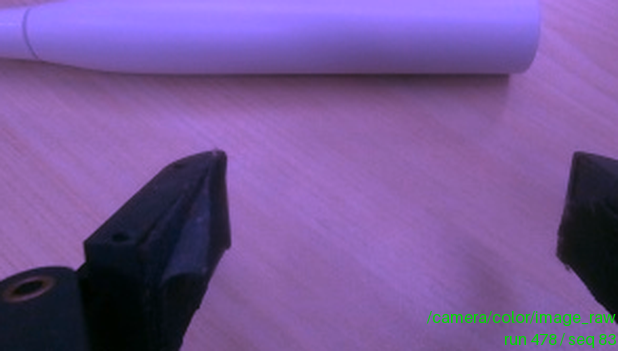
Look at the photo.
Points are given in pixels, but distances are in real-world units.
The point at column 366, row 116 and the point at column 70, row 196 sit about 3.5 inches from each other.
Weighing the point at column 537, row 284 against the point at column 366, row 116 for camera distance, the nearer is the point at column 537, row 284.
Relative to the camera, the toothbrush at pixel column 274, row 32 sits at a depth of 5.3 inches.
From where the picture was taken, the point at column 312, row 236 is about 5.1 inches away.
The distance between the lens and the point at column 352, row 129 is 5.6 inches.
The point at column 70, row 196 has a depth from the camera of 5.3 inches.
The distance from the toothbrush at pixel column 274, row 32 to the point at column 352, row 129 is 1.5 inches.
